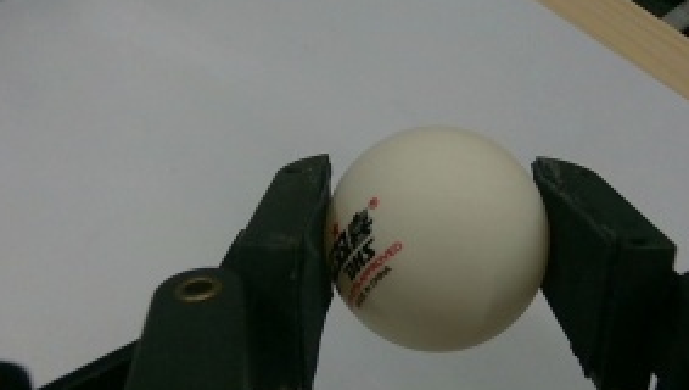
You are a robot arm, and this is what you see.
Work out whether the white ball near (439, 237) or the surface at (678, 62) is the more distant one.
the surface at (678, 62)
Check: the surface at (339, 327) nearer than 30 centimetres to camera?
yep
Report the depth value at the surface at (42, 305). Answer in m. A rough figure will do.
0.19 metres
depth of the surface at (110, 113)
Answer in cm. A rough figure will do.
24 centimetres
